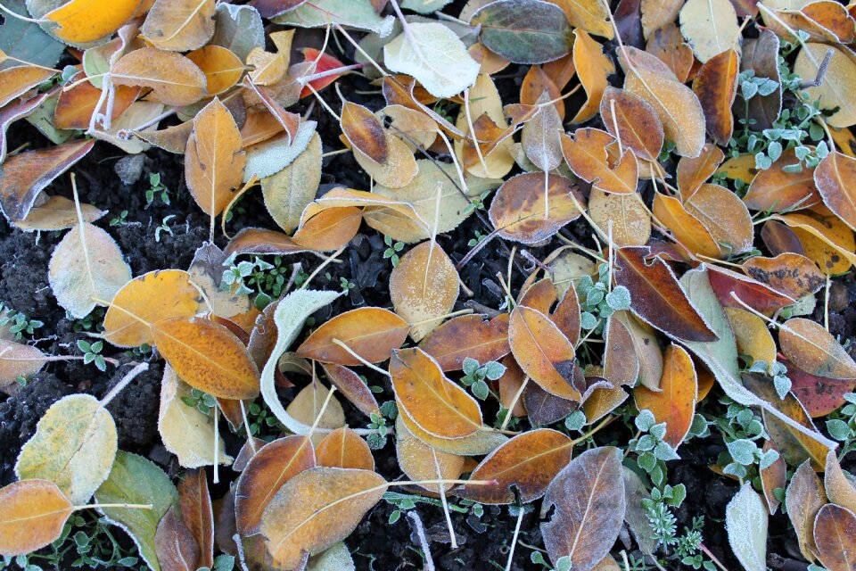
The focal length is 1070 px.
Query: Is the brown leaf at (214, 158) small enough across to fit a 5.2 centimeters opening?
Result: Yes.
Query: Is the leaf with brown spots at (520, 467) small enough across to fit a 4 centimeters opening?
Result: Yes.
Query: Is the small green plant at (599, 300) small enough across to fit a 0.98 centimeters opening?
Result: No.
Query: Is the orange leaf at (357, 336) small enough across to fit a 6 centimeters opening?
Result: Yes.
Query: how wide would u say the thin stick at (359, 358) is
Result: roughly 0.2 centimeters
Query: From the image, estimate how long the brown leaf at (214, 158) really is.
Result: Probably 5.5 centimeters.
Query: How much distance lies between the brown leaf at (214, 158) and the orange leaf at (357, 336), point to point?
Result: Roughly 10.7 centimeters.
